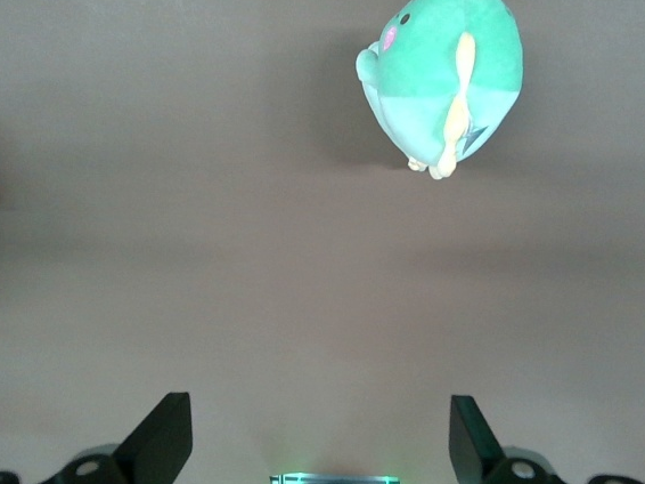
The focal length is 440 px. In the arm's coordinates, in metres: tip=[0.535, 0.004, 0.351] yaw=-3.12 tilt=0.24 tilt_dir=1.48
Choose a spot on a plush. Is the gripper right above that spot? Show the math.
Plush: at (440, 77)
Where the gripper would land: (348, 188)
Gap right in the picture ≈ 0.066 m
Gap up in the picture ≈ 0.116 m
Picture right, in the arm's axes = (cos(yaw), sin(yaw)) = (cos(-3.12), sin(-3.12)) = (-1.000, -0.022)
Picture up, in the arm's axes = (-sin(yaw), cos(yaw)) = (0.022, -1.000)
Move = gap right * picture right + gap up * picture up = 0.066 * (-1.000, -0.022) + 0.116 * (0.022, -1.000) = (-0.063, -0.117) m
New position = tip + move = (0.535, 0.004) + (-0.063, -0.117) = (0.472, -0.113) m
Distance to move = sqrt((-0.063)^2 + (-0.117)^2) = 0.133 m
Lined up (within 0.02 m)? 0.133 >= 0.02, so no
